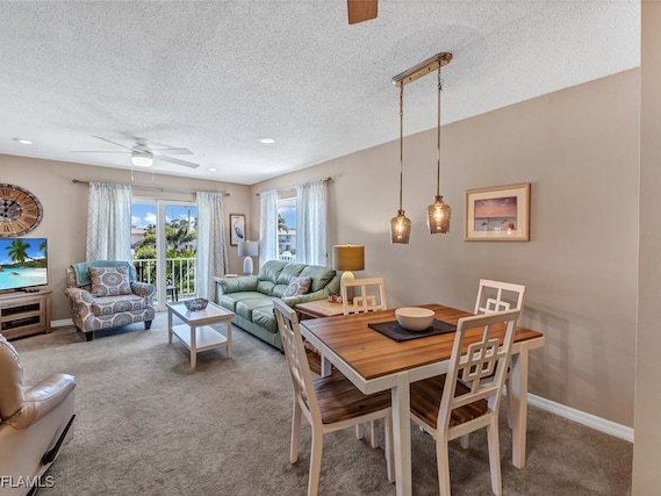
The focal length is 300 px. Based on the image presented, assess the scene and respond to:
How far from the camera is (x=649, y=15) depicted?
41.6 inches

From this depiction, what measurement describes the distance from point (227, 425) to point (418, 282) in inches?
87.8

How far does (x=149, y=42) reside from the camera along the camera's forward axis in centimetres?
181

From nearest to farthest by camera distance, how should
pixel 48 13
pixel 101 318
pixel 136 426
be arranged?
pixel 48 13, pixel 136 426, pixel 101 318

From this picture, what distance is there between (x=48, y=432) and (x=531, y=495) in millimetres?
2636

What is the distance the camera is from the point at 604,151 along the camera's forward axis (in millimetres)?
1993

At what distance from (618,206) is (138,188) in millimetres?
6323

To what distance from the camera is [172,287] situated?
5.97 meters

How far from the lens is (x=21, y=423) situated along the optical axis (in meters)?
1.47

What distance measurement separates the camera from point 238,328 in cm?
461

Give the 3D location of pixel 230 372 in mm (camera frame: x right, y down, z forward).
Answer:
(-1014, 1275, 3139)

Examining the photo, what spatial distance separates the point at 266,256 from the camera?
232 inches

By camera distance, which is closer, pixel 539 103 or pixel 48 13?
pixel 48 13

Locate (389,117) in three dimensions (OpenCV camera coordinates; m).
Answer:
(0.57, -1.24, 2.84)

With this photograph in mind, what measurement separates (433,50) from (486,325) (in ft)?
5.33

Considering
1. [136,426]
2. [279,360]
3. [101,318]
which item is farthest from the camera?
[101,318]

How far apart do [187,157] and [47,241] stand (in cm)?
241

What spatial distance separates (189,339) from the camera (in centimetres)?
349

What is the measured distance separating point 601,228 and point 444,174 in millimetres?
1357

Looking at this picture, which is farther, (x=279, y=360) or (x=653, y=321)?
(x=279, y=360)

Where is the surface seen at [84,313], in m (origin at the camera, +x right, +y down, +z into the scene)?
(-3.14, 0.83, 4.03)

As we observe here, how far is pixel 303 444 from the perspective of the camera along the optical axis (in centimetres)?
202

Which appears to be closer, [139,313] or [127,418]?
[127,418]
